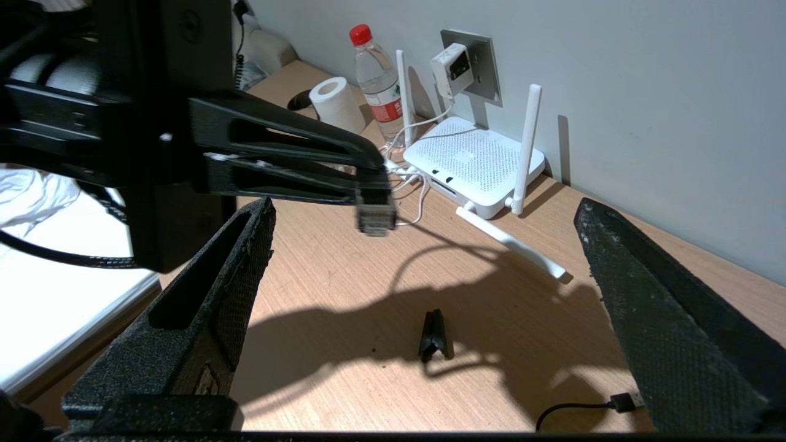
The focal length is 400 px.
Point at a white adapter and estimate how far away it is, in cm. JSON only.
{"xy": [451, 66], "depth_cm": 52.7}
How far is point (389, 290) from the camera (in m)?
0.53
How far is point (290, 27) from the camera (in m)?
1.05
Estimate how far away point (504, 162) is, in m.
0.56
